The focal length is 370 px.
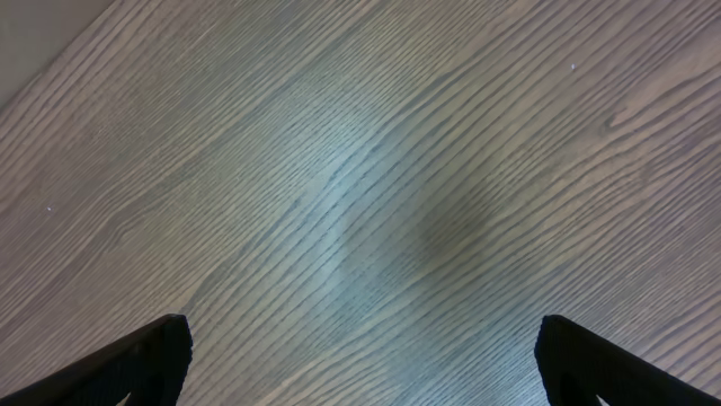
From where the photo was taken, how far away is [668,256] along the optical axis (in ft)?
0.987

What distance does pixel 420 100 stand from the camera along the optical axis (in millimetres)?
315

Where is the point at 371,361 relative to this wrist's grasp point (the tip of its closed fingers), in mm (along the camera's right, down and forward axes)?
(13, 108, 230)

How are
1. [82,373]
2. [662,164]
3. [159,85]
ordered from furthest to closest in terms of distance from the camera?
[159,85] > [662,164] > [82,373]

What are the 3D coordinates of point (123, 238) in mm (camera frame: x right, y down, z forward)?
(-221, 35, 342)

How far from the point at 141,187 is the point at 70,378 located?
0.320 metres

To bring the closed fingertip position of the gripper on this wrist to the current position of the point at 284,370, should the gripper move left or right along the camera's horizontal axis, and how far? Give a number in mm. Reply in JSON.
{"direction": "left", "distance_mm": 66}

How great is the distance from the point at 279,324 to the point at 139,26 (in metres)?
0.303

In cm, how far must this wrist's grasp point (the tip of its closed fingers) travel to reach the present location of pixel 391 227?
22.8

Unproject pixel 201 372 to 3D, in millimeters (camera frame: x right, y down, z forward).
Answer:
(-146, 160, 340)

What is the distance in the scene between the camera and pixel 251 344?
334 millimetres

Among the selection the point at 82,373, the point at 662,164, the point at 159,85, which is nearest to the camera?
the point at 82,373

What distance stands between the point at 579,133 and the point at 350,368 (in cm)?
28.3

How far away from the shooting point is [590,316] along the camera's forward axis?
307mm

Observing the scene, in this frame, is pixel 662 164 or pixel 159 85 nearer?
pixel 662 164

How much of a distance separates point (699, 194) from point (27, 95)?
606 mm

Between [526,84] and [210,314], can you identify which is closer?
[526,84]

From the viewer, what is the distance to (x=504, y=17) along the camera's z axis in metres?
0.307

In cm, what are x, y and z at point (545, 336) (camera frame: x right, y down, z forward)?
(4.7, 3.4, 9.1)

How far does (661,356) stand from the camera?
303 millimetres

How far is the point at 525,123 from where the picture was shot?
30.8cm

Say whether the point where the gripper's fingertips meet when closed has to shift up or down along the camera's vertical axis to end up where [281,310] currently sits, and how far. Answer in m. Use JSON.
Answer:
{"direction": "down", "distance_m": 0.064}

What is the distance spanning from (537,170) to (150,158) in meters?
0.347

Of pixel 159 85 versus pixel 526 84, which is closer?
pixel 526 84

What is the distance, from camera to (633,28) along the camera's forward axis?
11.75 inches

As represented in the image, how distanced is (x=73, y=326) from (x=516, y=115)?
45.4 cm

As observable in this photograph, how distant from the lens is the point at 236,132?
0.330m
